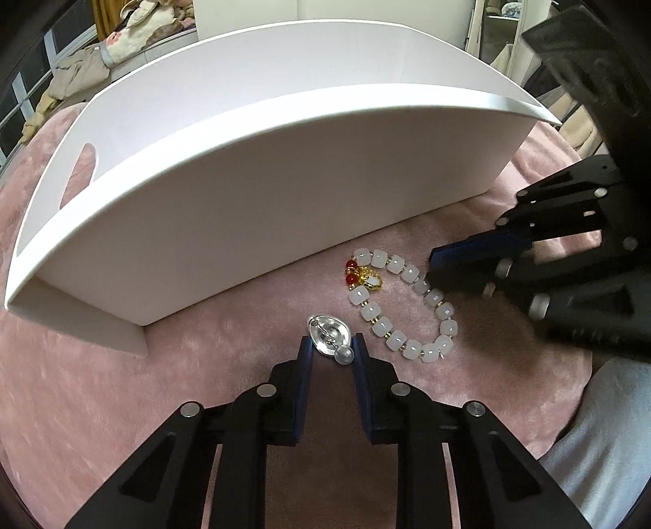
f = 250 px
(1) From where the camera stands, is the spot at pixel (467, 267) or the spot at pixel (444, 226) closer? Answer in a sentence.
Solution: In the depth comparison of the spot at pixel (467, 267) and the spot at pixel (444, 226), the closer one is the spot at pixel (467, 267).
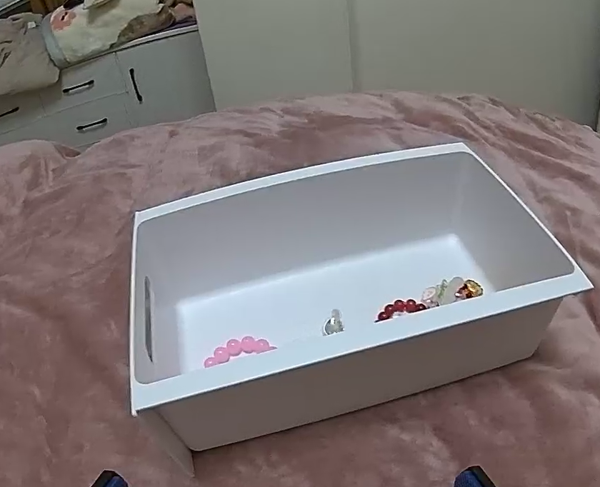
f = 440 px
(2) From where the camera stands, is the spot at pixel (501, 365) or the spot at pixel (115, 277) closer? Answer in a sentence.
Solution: In the depth comparison of the spot at pixel (501, 365) and the spot at pixel (115, 277), the closer one is the spot at pixel (501, 365).
